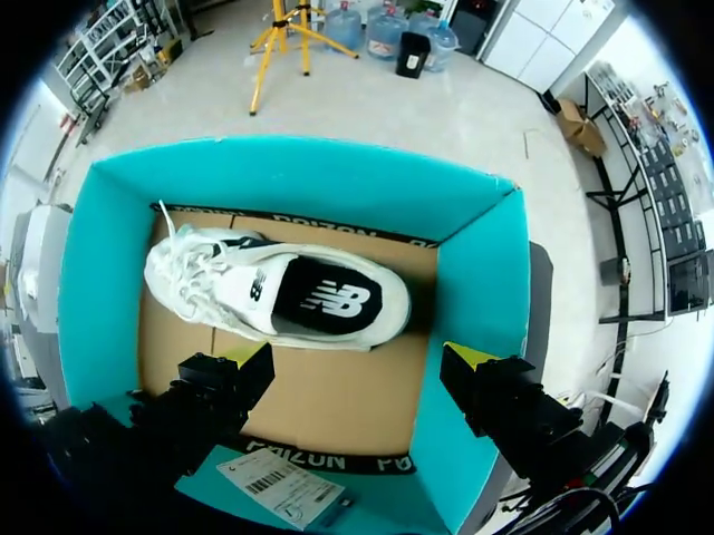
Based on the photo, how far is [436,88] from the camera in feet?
4.359

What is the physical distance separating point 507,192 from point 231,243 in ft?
0.713

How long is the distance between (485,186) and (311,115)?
138.1 cm

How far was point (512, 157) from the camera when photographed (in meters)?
1.273

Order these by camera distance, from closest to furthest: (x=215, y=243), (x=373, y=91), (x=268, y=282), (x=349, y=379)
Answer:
(x=268, y=282) < (x=215, y=243) < (x=349, y=379) < (x=373, y=91)

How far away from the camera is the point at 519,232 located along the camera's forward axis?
12.7 centimetres

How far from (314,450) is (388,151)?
31.3 cm

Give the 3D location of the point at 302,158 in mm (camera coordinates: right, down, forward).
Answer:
(-36, -67, 139)

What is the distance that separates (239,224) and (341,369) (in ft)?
0.671

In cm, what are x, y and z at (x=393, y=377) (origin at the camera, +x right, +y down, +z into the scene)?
(3.8, 12.8, 24.2)

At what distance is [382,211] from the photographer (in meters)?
0.201

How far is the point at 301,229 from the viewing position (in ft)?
0.848

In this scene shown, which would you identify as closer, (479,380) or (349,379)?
(479,380)

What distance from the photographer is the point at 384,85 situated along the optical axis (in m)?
1.282

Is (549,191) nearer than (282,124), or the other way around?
(282,124)

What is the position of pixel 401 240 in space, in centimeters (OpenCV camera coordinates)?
(4.7, -2.6, 26.1)

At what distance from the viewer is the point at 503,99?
1.418 metres

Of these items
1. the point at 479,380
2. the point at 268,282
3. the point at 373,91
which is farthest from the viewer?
the point at 373,91

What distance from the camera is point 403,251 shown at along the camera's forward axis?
26.6 cm

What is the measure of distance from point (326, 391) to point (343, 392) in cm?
1.9

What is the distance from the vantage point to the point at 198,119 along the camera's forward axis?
1.134m

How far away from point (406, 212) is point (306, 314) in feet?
0.416

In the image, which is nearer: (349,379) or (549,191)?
(349,379)
